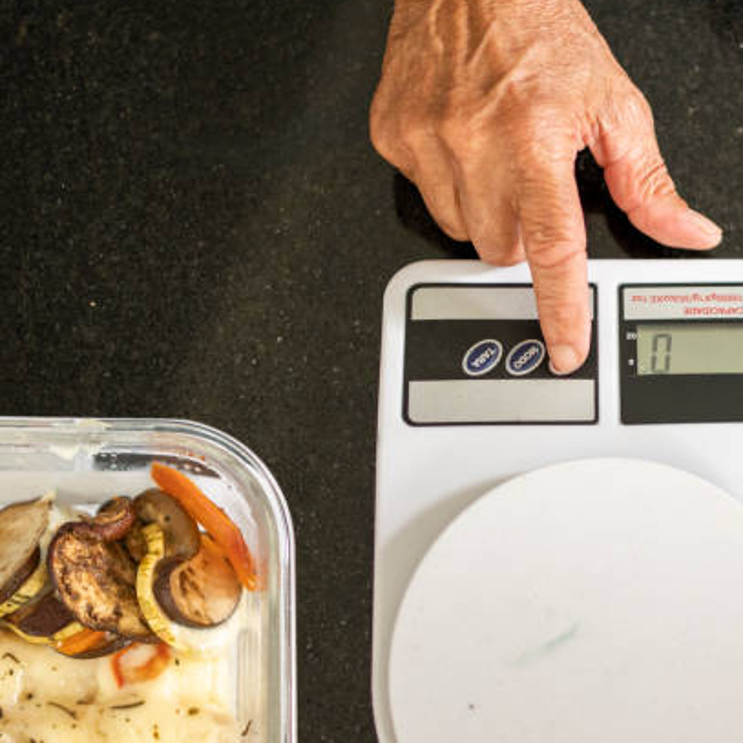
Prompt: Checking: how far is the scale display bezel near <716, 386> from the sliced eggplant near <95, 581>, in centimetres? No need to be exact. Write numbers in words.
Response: Twenty-three centimetres

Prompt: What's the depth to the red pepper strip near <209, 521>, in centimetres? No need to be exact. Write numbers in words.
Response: Forty-two centimetres

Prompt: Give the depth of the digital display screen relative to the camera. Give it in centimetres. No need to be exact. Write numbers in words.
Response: Forty-two centimetres

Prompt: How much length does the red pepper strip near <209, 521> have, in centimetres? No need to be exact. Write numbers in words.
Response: Six centimetres

